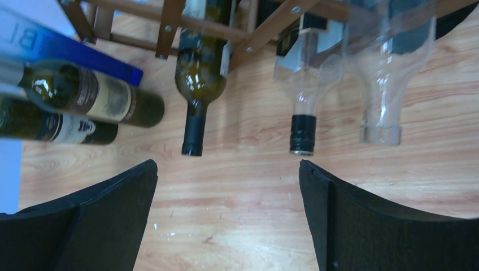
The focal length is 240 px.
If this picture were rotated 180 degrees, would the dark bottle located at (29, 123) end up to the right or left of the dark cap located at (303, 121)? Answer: right
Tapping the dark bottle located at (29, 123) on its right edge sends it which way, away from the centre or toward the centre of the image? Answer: away from the centre
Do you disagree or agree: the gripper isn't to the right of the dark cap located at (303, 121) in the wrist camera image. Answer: agree
